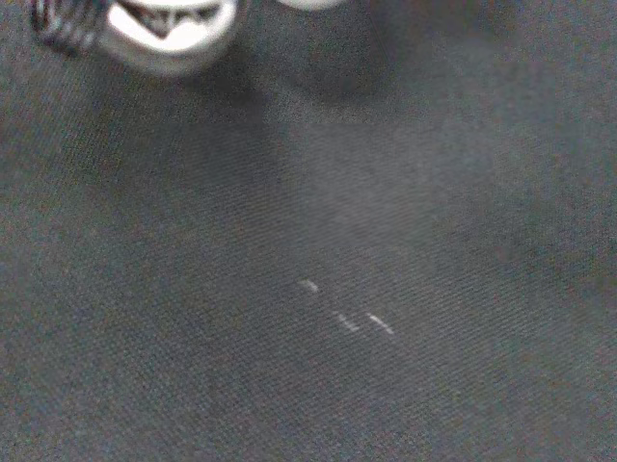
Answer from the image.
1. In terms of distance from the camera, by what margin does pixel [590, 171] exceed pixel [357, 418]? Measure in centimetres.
3.1cm
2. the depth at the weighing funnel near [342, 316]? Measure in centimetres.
11.1cm
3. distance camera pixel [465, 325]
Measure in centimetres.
11.5cm
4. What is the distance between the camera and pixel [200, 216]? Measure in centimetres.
11.2cm
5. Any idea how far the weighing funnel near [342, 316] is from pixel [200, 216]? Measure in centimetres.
3.3cm
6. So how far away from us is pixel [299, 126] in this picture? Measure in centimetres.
12.4cm
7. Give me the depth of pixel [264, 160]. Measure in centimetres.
12.0cm
